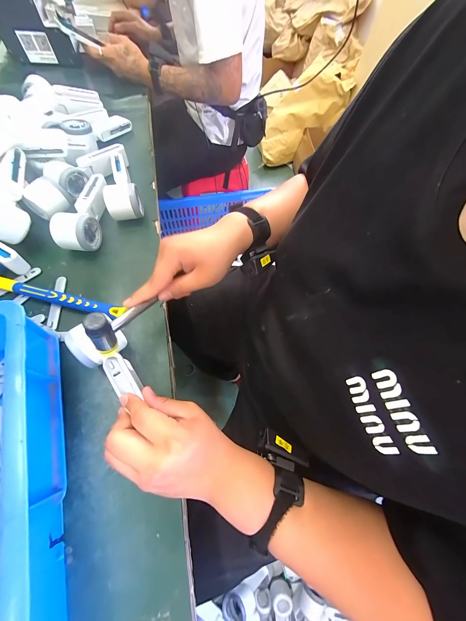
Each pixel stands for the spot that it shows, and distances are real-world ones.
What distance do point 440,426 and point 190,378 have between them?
0.95 m

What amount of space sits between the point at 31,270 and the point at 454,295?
1.770 ft

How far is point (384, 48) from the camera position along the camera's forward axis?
1.17m

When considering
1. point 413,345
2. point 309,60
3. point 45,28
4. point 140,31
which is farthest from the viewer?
point 309,60

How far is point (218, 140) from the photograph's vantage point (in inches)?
32.87

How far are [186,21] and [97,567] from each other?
109.8 cm

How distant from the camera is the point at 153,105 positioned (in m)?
0.77

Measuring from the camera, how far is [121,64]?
24.64 inches

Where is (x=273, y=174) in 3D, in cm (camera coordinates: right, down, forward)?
(29.8, -99.5, 165.4)

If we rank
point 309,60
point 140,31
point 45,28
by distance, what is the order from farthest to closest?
point 309,60 → point 140,31 → point 45,28

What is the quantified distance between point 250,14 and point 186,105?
1.023 ft

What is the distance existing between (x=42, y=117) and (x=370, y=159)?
0.65 metres

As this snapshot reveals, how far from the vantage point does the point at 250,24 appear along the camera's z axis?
617mm

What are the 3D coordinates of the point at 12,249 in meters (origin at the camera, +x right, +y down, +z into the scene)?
(-0.341, -0.094, 0.349)

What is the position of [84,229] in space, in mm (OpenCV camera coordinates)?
(-244, -132, 371)

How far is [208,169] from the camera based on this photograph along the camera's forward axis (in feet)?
2.98

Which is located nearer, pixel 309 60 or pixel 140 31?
pixel 140 31

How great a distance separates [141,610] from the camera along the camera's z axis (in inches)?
8.84

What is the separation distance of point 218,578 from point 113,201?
621mm

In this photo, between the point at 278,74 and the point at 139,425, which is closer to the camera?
the point at 139,425

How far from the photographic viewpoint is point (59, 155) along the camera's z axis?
0.41m

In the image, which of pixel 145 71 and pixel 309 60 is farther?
pixel 309 60

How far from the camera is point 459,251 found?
160mm
